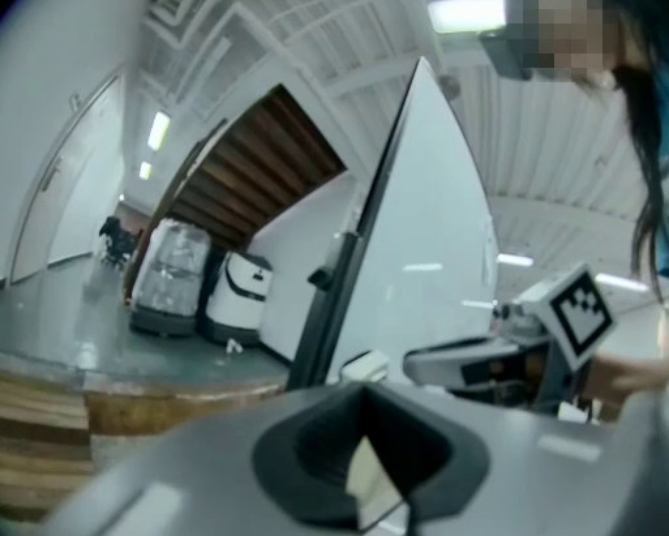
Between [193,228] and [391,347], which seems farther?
[193,228]

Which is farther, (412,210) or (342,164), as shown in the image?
(342,164)

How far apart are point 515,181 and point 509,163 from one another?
29.6 cm

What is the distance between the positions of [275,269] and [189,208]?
140.4 centimetres

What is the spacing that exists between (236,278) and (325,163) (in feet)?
5.74

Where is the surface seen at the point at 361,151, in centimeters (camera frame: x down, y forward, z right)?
(-125.4, 195.1, 26.5)

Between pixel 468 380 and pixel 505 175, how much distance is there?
8.288 ft

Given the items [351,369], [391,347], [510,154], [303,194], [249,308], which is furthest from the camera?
[303,194]

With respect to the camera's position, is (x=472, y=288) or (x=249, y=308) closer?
(x=472, y=288)

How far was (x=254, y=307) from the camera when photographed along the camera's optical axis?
7.631 ft

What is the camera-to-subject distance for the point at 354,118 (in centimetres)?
172.7

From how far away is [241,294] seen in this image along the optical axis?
221.8 cm

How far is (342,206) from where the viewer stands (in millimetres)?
2244

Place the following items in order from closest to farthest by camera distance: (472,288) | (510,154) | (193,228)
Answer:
(472,288) < (510,154) < (193,228)

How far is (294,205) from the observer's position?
2695 mm

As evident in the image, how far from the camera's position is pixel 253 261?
234.8 cm

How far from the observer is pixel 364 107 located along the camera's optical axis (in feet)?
5.27

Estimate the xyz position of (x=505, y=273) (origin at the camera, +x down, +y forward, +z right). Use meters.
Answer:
(0.054, 3.446, 3.813)

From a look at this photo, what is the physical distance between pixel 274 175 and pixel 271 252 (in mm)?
998

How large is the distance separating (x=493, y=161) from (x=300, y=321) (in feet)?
8.79

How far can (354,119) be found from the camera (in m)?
1.73

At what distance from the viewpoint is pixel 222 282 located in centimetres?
218.5

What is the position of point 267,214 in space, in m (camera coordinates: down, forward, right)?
(-0.809, 2.915, -1.008)
